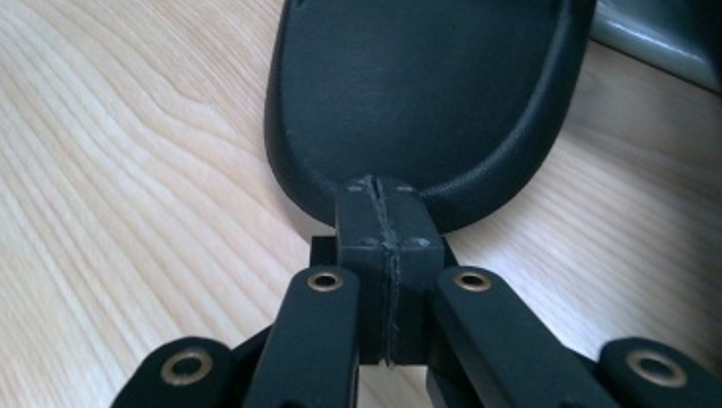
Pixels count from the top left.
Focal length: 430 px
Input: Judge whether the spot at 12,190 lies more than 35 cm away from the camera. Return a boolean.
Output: false
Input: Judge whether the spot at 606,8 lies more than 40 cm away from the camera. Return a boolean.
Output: false
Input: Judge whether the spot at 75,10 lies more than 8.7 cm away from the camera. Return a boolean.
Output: true
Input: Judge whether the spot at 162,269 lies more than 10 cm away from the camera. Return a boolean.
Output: true
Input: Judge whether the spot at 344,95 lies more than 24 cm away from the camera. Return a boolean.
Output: false
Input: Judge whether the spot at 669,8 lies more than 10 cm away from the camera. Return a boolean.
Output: true
